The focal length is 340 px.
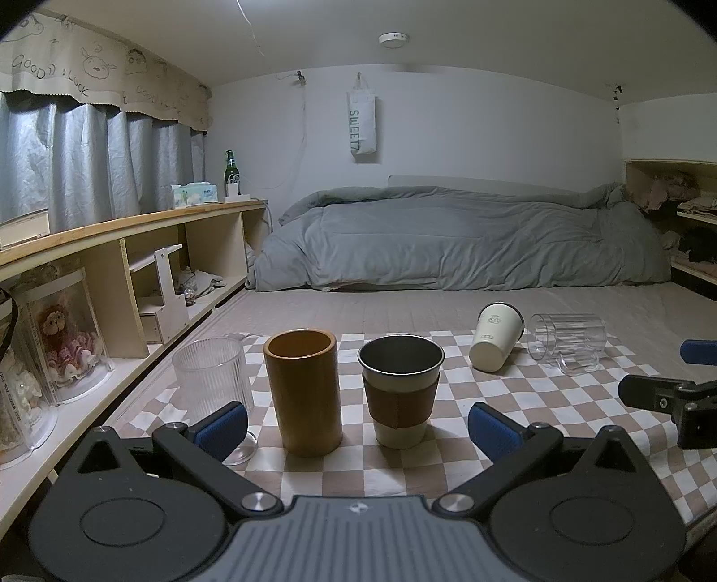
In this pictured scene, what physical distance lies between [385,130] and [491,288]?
0.85 m

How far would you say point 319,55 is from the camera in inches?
41.91

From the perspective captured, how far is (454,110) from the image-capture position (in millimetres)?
1272

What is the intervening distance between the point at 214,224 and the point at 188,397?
1054mm

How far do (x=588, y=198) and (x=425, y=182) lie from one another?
2.886 feet

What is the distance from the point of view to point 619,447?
0.226 feet

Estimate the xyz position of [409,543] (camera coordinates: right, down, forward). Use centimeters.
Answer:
(0.9, 3.8, 5.0)

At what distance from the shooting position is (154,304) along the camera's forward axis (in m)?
0.66

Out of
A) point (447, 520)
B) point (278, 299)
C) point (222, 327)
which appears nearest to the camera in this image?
point (447, 520)

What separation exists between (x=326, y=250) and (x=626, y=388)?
105.9cm

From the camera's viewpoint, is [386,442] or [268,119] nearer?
[386,442]

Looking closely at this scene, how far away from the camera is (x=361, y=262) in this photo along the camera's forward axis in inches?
43.98

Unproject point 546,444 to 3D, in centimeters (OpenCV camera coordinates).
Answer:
(5.3, 3.3, 8.0)

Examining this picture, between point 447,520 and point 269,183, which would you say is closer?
point 447,520

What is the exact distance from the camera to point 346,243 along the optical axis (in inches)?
44.65

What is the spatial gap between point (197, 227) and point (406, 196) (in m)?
0.87

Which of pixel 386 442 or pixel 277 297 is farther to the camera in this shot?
pixel 277 297

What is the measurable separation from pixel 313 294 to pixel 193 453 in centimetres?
104.3

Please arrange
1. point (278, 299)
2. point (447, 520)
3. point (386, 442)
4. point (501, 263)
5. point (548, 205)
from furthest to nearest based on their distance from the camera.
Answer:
1. point (548, 205)
2. point (501, 263)
3. point (278, 299)
4. point (386, 442)
5. point (447, 520)

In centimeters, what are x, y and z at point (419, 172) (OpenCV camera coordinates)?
(27.5, -70.6, 139.3)

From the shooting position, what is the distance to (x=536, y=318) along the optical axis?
507mm

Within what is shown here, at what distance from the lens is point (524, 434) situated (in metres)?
0.10

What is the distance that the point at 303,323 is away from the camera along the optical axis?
2.824ft
